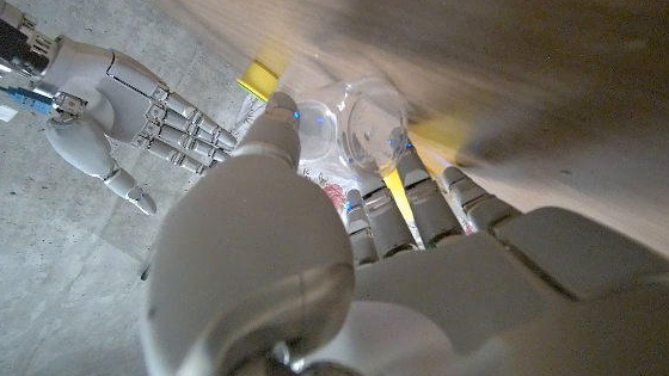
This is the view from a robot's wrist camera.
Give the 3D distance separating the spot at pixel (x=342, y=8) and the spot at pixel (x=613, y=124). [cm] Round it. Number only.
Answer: 8
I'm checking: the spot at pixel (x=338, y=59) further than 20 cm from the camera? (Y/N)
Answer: N
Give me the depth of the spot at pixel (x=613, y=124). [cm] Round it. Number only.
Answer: 6
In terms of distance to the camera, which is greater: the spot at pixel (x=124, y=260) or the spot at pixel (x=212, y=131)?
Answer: spot at pixel (x=124, y=260)
